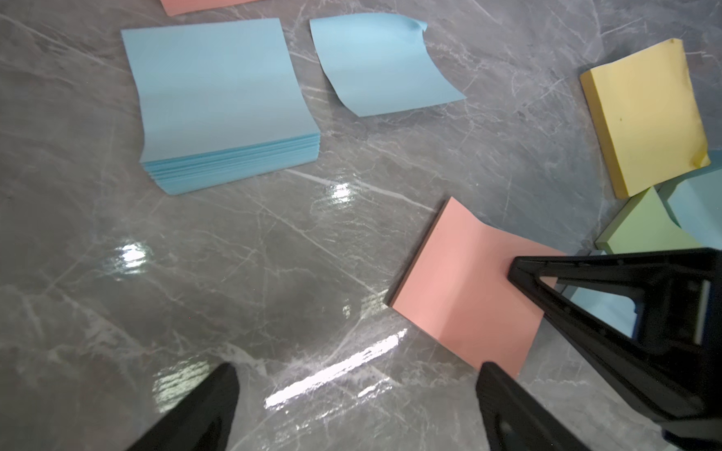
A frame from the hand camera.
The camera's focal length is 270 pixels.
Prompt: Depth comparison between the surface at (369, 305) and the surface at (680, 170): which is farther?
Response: I think the surface at (680, 170).

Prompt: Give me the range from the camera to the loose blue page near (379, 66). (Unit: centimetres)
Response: I'd say 17.3 cm.

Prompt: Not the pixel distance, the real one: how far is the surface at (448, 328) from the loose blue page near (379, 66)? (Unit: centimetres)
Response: Close to 16.0 cm.

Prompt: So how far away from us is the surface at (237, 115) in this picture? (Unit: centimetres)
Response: Around 13.6 cm.

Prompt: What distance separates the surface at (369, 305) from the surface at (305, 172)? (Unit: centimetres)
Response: Close to 8.2 cm.

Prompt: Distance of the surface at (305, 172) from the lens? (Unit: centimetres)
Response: Maybe 15.8 cm.

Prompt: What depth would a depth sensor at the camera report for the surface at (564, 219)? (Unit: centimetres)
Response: Its depth is about 21.4 cm.

